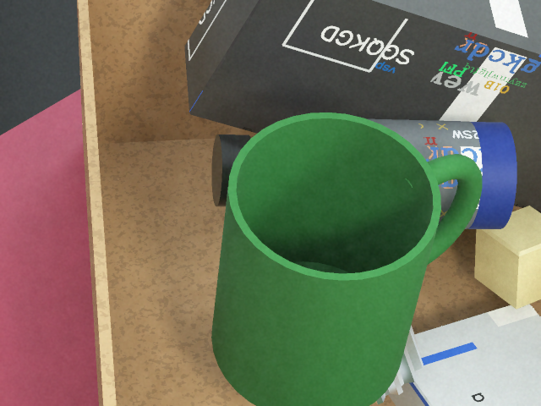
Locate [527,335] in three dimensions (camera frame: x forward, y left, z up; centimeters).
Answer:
(77.3, -11.3, -5.8)

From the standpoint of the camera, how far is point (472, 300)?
2.718ft

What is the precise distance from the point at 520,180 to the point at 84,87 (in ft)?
0.672

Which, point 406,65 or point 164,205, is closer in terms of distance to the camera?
point 406,65

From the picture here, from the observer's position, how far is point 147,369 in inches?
30.97

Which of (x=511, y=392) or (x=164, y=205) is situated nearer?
(x=511, y=392)

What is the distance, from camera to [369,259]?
0.725 metres

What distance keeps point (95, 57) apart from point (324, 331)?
27.8cm

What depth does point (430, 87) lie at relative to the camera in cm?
75.5

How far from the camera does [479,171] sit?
693 millimetres

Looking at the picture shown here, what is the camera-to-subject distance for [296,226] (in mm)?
721

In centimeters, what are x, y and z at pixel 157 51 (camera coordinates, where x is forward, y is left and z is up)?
(87.7, 5.6, 7.6)

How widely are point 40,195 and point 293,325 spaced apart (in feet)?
0.881

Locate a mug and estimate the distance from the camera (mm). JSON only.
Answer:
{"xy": [332, 224], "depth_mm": 720}

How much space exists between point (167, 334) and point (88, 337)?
3.6 centimetres

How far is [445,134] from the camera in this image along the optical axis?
730mm

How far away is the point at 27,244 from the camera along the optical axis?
85.3 centimetres

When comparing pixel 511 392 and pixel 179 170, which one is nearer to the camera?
pixel 511 392
